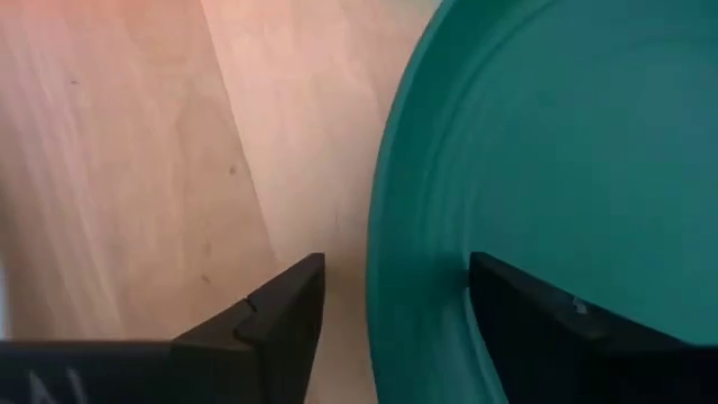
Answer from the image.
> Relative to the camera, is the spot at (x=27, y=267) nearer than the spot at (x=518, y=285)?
no
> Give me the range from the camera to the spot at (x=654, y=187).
4.6 inches
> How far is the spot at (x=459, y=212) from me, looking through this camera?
4.2 inches
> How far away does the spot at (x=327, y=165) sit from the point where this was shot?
4.7 inches
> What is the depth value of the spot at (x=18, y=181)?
4.3 inches
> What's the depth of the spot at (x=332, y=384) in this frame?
4.3 inches
